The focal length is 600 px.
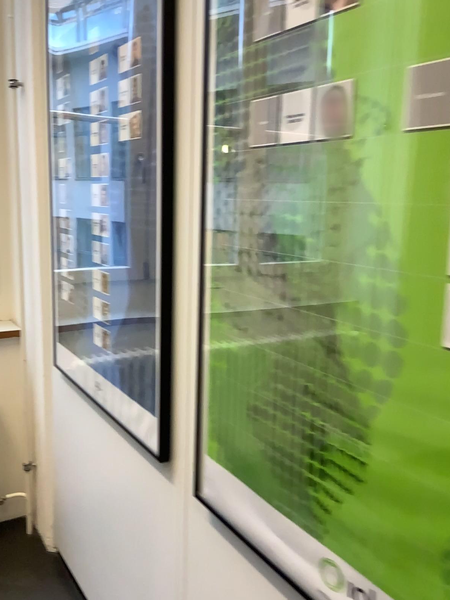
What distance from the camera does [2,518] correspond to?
2.67m

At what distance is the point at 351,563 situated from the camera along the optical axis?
882 millimetres

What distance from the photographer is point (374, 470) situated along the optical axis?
82 centimetres

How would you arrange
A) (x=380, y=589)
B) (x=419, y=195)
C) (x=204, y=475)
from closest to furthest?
(x=419, y=195)
(x=380, y=589)
(x=204, y=475)

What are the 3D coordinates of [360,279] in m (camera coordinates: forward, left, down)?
(0.82, -0.18, -0.03)

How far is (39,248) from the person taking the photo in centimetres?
212

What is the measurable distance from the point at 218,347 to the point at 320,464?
0.33 meters

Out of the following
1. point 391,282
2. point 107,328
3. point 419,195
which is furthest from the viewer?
point 107,328

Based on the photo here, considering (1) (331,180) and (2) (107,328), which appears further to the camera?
(2) (107,328)

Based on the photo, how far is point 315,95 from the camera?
0.87 metres

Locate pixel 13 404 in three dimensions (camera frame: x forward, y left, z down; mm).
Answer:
(2635, 925, 460)

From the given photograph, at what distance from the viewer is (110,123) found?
5.19 feet

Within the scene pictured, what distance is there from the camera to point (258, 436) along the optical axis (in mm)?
1068

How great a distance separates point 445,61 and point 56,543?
239 centimetres

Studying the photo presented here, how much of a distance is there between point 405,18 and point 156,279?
83cm

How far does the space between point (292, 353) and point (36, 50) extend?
1.64 m

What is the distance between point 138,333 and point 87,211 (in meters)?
0.47

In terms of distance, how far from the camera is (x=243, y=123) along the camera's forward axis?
41.3 inches

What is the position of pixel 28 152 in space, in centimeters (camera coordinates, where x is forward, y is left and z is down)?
(208, 69, -52)

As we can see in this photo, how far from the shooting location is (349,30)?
0.81 meters

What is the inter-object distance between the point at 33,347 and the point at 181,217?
1.27 meters

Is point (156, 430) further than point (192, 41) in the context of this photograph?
Yes

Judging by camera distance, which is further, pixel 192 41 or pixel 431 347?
pixel 192 41
